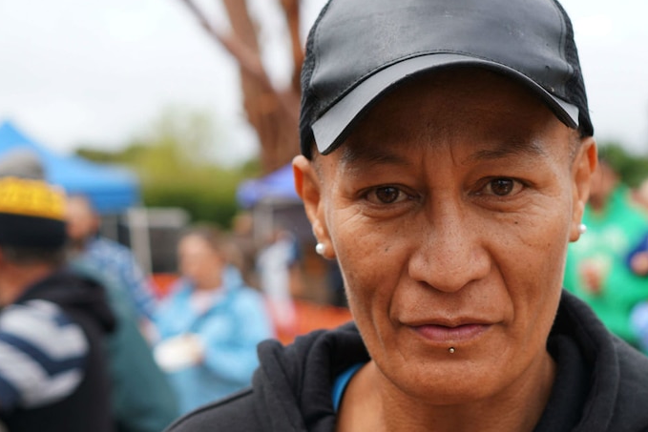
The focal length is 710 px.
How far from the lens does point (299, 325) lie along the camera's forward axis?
10778 mm

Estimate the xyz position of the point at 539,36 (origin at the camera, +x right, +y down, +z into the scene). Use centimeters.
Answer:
(33, -28, 109)

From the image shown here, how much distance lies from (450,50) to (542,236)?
1.11ft

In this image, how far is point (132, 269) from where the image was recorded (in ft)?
20.7

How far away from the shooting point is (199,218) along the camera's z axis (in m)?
29.4

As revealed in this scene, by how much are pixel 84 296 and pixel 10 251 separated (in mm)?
330

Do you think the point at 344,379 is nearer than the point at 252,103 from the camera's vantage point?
Yes

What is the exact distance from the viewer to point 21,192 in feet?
9.40

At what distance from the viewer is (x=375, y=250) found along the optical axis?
3.82ft

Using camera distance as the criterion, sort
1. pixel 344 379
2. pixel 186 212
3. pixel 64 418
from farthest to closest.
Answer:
pixel 186 212
pixel 64 418
pixel 344 379

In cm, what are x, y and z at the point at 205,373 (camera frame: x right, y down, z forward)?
(-76, 101, 461)

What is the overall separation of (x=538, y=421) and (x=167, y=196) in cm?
2940

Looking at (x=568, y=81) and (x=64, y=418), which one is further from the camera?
(x=64, y=418)

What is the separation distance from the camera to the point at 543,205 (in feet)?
3.74

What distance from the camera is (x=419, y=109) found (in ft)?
3.59

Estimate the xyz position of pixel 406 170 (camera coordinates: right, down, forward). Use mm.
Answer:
(130, -73, 1122)

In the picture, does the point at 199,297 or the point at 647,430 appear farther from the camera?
the point at 199,297

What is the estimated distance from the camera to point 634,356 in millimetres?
1296

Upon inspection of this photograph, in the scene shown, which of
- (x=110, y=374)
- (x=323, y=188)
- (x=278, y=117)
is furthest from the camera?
(x=278, y=117)

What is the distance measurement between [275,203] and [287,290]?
2.85m

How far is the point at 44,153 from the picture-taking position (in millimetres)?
8972

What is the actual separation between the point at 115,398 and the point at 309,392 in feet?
6.91

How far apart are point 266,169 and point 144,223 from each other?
711 centimetres
